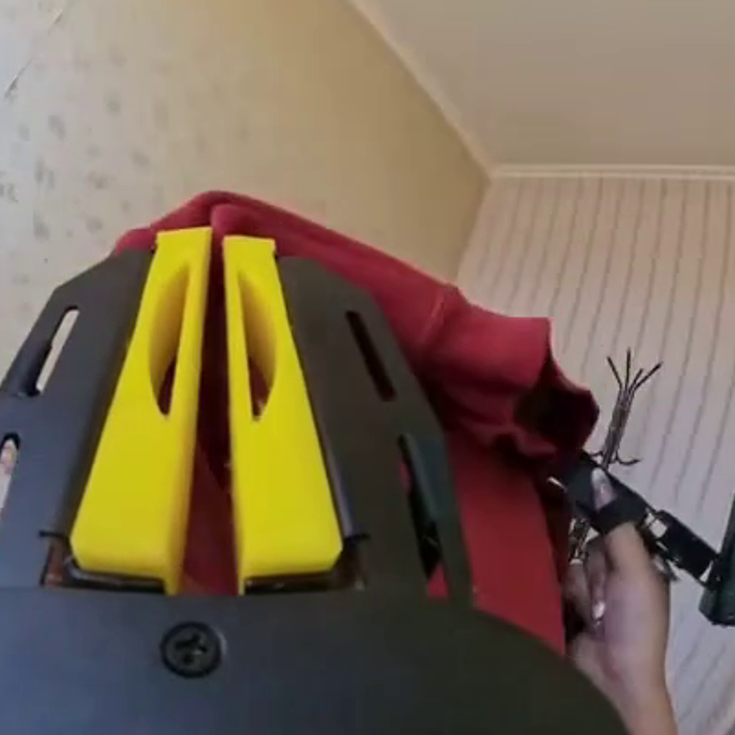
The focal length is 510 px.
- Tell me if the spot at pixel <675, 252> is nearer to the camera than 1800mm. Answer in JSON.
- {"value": false}
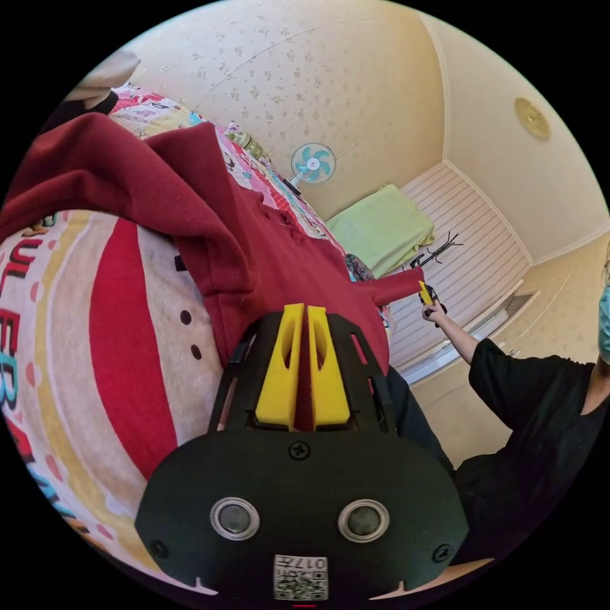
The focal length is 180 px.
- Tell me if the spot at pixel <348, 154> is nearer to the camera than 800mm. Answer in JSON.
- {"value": false}
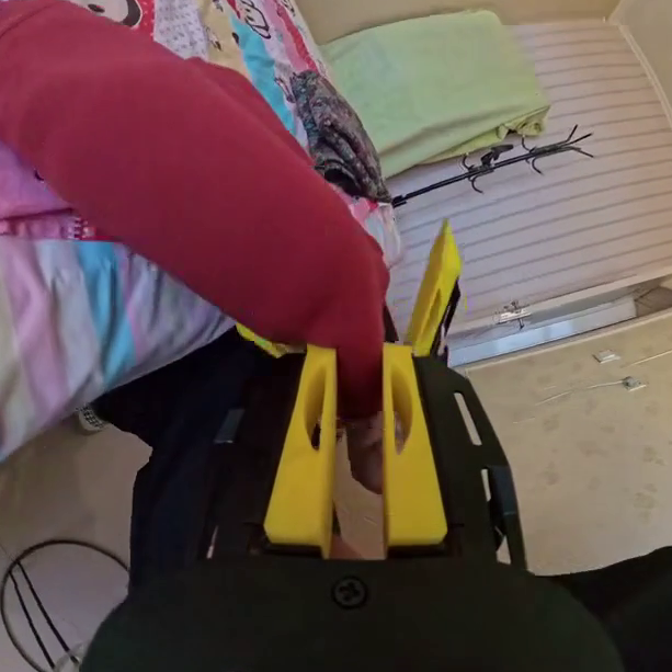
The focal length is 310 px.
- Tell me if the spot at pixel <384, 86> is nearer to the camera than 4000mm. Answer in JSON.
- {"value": true}
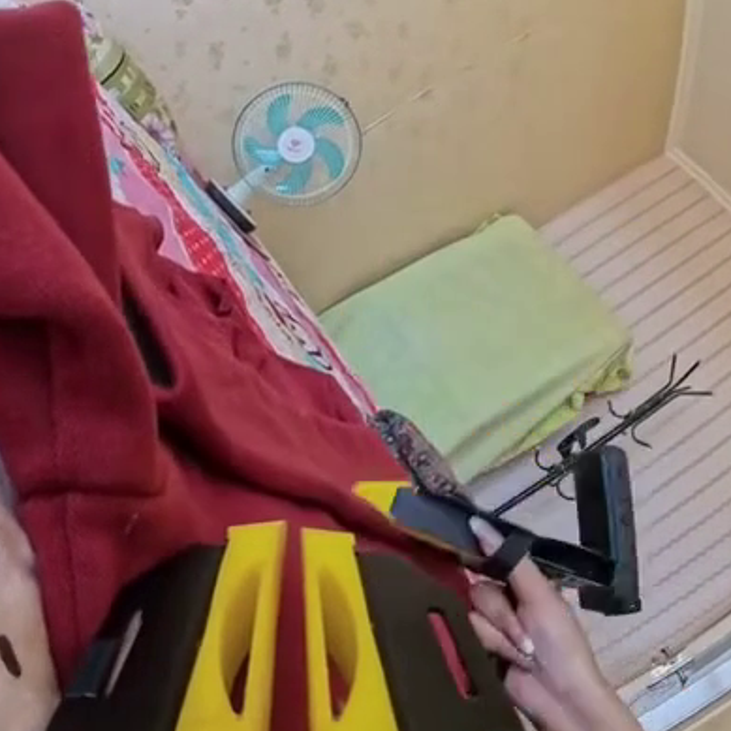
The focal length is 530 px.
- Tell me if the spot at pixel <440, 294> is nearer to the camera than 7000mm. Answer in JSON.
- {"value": true}
